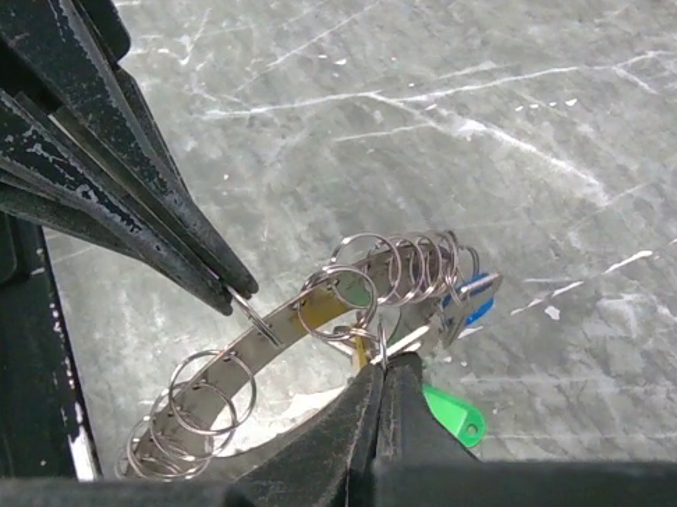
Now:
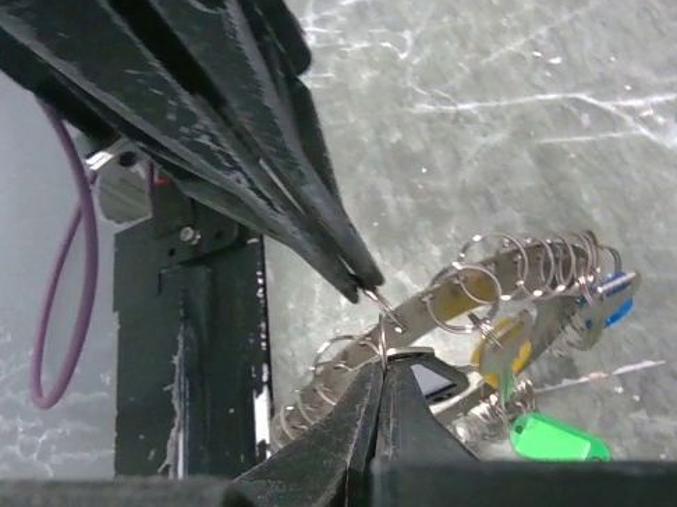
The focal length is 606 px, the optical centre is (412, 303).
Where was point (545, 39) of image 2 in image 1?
[328, 42]
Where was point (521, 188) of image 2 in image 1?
[328, 185]
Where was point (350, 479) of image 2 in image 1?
on the gripper
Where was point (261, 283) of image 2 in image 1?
[57, 316]
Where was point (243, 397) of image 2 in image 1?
[55, 445]
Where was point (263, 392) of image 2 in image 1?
[80, 434]
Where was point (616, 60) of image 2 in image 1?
[397, 60]
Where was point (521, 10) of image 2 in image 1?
[301, 14]
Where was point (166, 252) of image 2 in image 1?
out of view
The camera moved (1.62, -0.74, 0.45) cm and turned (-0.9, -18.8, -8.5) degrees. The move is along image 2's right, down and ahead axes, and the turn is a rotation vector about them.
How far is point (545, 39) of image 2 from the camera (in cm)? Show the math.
Same point in image 1: (328, 42)
Lens distortion: small
Without the rotation = (328, 42) rotated by (0.9, 18.8, 8.5) degrees = (570, 31)
Parallax in x = 570 - 545 = 25 px
Pixels from centre = 570 - 412 = 158 px
Depth = (focal length * move right - pixels from centre * move ahead) / parallax = (606 * 1.62 - 158 * 0.45) / 25 = (981.72 - 71.1) / 25 = 910.62 / 25 = 36.4 cm
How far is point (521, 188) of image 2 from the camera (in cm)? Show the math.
Same point in image 1: (328, 185)
Lens distortion: small
Without the rotation = (328, 185) rotated by (0.9, 18.8, 8.5) degrees = (548, 177)
Parallax in x = 548 - 521 = 27 px
Pixels from centre = 548 - 412 = 136 px
Depth = (focal length * move right - pixels from centre * move ahead) / parallax = (606 * 1.62 - 136 * 0.45) / 27 = (981.72 - 61.2) / 27 = 920.52 / 27 = 34.1 cm
